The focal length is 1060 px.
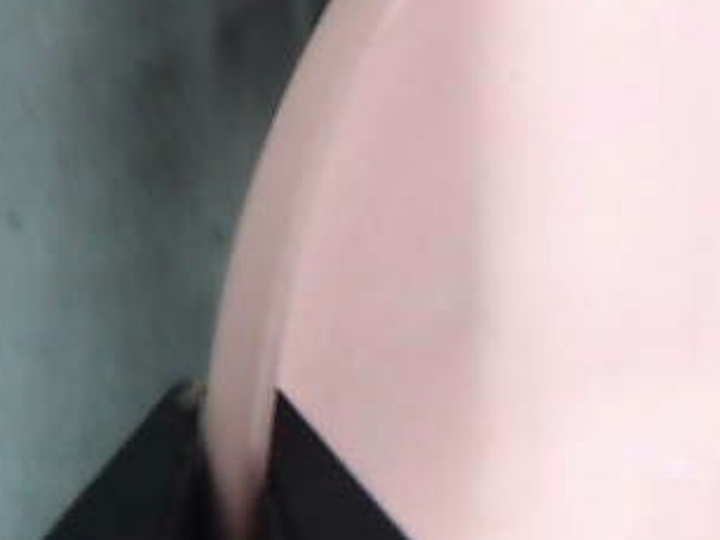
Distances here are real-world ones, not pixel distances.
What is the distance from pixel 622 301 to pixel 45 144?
250 millimetres

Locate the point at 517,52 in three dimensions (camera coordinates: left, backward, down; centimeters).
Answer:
(-2.3, -15.8, -3.2)

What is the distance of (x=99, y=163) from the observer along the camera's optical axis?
37.7 centimetres

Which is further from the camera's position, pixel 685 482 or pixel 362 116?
pixel 685 482

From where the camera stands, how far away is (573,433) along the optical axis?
17.8cm

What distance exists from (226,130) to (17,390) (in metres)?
0.12

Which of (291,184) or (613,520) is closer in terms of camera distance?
(291,184)

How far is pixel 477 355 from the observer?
158 millimetres

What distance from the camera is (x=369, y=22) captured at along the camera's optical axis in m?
0.10

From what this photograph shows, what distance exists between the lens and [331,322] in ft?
0.43

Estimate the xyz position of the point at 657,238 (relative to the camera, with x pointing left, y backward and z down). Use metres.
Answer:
(-0.050, -0.190, -0.006)

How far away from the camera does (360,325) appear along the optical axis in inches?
5.36

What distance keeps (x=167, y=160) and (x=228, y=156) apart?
0.074 feet

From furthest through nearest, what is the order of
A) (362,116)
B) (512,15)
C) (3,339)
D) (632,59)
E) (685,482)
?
(3,339), (685,482), (632,59), (512,15), (362,116)

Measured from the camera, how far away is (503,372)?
0.537 ft

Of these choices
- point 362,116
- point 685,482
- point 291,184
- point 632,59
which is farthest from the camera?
point 685,482

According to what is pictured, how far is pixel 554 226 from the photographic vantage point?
170mm

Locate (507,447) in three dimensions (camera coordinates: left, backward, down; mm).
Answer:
(-21, -165, 26)

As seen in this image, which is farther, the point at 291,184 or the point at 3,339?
the point at 3,339

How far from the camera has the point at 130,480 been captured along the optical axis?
0.324ft

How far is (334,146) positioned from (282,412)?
0.03 meters

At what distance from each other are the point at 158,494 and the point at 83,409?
285 mm

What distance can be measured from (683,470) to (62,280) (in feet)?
0.77
